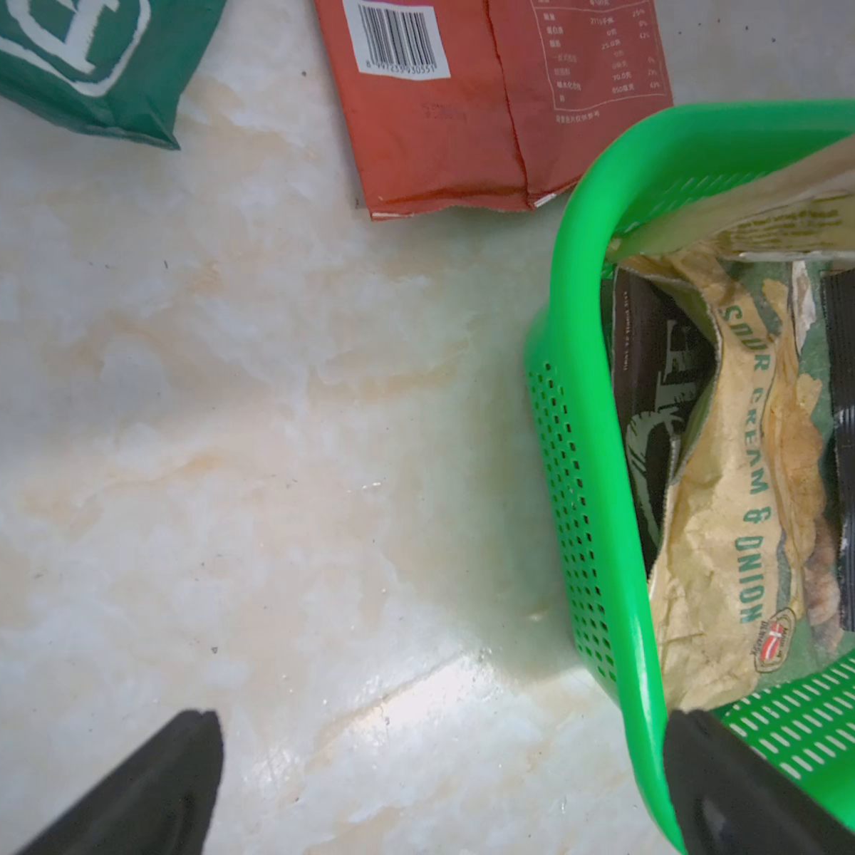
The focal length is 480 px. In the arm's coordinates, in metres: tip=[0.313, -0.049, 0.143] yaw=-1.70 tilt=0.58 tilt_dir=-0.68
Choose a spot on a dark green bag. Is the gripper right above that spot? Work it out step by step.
Dark green bag: pixel (95, 63)
Where the gripper would land: (335, 575)
Gap right in the image: about -0.087 m
Gap up in the image: about 0.182 m
Image right, in the arm's axes = (cos(yaw), sin(yaw)) = (cos(-1.70), sin(-1.70)) = (-0.129, -0.992)
Image up, in the arm's axes = (-sin(yaw), cos(yaw)) = (0.992, -0.129)
Move = gap right * image right + gap up * image up = -0.087 * (-0.129, -0.992) + 0.182 * (0.992, -0.129) = (0.192, 0.063) m
Target = tip + move = (0.313, -0.049) + (0.192, 0.063) = (0.505, 0.014) m
Distance to move = sqrt(0.192^2 + 0.063^2) = 0.202 m
Lined up (within 0.02 m)? 0.202 >= 0.02, so no
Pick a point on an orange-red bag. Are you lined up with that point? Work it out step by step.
Orange-red bag: pixel (490, 93)
Where the gripper would land: (335, 575)
Gap right in the image: about 0.075 m
Gap up in the image: about 0.216 m
Image right, in the arm's axes = (cos(yaw), sin(yaw)) = (cos(-1.70), sin(-1.70)) = (-0.129, -0.992)
Image up, in the arm's axes = (-sin(yaw), cos(yaw)) = (0.992, -0.129)
Move = gap right * image right + gap up * image up = 0.075 * (-0.129, -0.992) + 0.216 * (0.992, -0.129) = (0.205, -0.102) m
Target = tip + move = (0.313, -0.049) + (0.205, -0.102) = (0.518, -0.151) m
Distance to move = sqrt(0.205^2 + (-0.102)^2) = 0.229 m
Lined up (within 0.02 m)? 0.229 >= 0.02, so no
